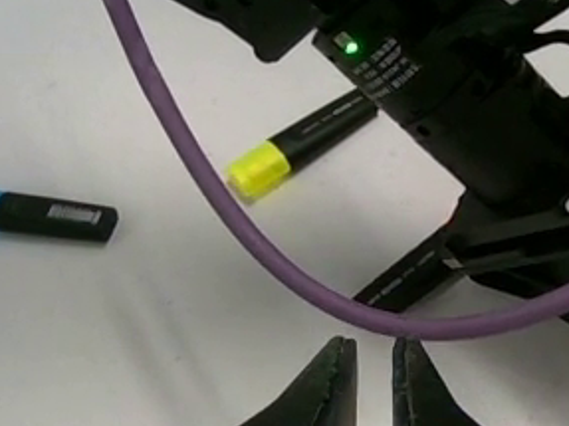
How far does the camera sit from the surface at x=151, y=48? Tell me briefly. 0.595 m.
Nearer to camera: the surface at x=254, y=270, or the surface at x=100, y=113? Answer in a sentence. The surface at x=254, y=270 is nearer the lens.
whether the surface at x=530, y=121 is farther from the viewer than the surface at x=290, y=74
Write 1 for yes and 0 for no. 0
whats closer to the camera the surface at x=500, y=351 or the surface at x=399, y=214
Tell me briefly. The surface at x=500, y=351.
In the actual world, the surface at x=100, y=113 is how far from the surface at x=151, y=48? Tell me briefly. About 0.067 m.
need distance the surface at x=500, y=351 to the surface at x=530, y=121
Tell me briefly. Somewhere around 0.147 m.
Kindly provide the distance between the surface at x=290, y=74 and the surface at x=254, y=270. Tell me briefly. Around 0.159 m, point to point.
